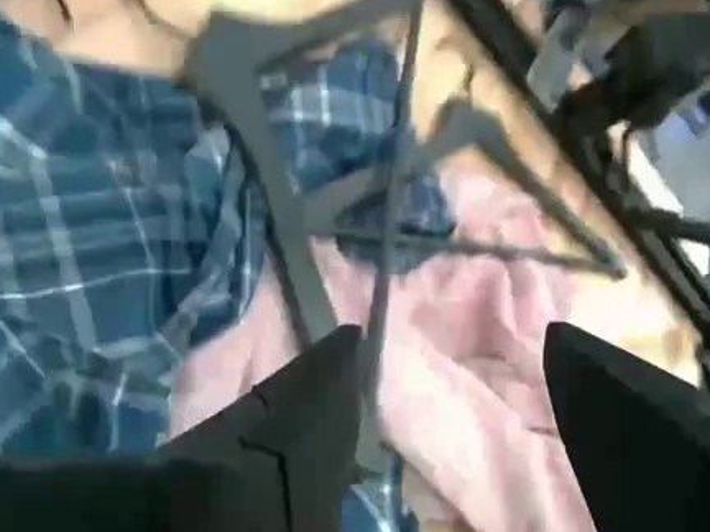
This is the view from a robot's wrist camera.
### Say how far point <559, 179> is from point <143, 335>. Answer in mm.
491 millimeters

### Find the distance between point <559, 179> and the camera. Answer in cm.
It's roughly 57.0 centimeters from the lens.

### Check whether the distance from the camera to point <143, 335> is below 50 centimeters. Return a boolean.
True

